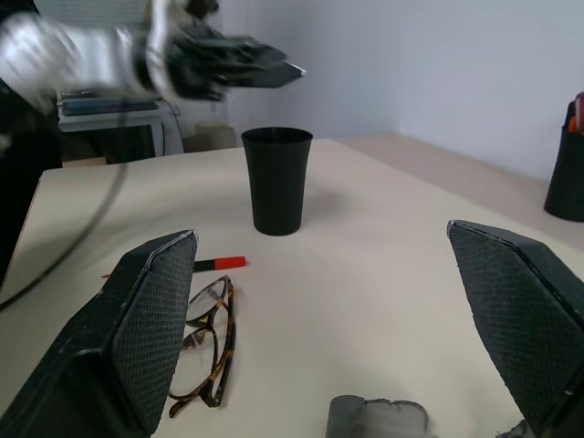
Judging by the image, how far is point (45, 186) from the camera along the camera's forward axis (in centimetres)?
57.3

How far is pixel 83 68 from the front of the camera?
0.324 m

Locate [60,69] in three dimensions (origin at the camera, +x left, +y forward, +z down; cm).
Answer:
(20.5, 32.0, -13.4)

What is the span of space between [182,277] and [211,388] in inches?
6.94

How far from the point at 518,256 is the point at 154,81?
331mm

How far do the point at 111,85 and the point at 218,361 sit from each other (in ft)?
0.866

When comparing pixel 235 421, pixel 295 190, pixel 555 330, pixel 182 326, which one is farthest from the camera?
pixel 295 190

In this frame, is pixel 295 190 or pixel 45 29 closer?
pixel 45 29

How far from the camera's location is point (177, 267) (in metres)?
0.086

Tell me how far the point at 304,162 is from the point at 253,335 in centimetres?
19.8

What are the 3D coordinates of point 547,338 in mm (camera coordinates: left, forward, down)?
(-46, 64, 21)

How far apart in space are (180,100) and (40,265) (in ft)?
0.758

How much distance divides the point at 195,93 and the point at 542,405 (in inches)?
13.12

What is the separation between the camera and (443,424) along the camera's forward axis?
0.229 m

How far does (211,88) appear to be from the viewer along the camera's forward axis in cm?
32.7

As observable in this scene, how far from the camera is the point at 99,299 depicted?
0.211 feet

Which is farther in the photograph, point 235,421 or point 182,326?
point 235,421

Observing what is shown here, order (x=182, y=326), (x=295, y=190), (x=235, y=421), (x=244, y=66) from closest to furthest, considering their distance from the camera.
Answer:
(x=182, y=326)
(x=235, y=421)
(x=244, y=66)
(x=295, y=190)

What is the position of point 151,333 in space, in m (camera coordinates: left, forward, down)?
(0.026, 0.070, 0.022)

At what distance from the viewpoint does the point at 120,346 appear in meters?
0.059

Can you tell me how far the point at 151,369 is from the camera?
69mm

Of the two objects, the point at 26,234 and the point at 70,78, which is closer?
the point at 70,78

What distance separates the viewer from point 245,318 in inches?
12.22
